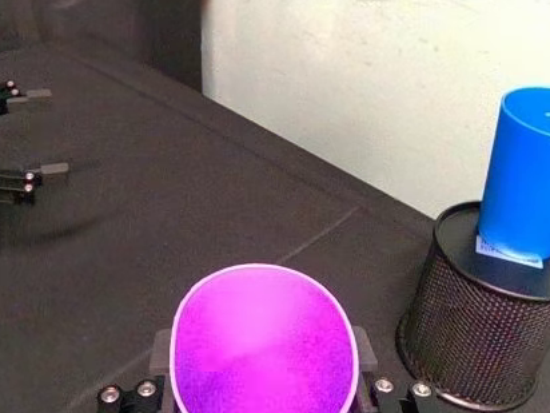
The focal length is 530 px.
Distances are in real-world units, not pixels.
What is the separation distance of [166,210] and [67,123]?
0.21 metres

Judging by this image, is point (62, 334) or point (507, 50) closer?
point (62, 334)

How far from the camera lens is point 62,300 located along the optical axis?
381 millimetres

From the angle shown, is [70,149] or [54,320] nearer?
[54,320]

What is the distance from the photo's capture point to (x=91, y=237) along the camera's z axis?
0.44m

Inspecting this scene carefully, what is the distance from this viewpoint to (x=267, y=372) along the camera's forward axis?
0.18m

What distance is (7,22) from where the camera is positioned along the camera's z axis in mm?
742

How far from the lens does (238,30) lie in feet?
3.27

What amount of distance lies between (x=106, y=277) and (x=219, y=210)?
0.12 m

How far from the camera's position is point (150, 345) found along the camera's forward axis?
1.168 ft

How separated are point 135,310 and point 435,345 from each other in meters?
0.20

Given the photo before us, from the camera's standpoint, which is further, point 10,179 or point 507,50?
point 507,50

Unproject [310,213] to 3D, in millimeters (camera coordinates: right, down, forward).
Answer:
(31, 6, 486)

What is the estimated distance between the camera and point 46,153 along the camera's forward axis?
53.8 centimetres

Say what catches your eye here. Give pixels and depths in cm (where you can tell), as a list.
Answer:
- black wire-mesh pen holder (490, 312)
- purple cup (259, 361): 17.6 cm

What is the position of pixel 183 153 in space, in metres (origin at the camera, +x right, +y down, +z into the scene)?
(-0.098, -0.057, 0.556)

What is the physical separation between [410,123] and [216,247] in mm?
460

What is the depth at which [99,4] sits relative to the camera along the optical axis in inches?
32.79
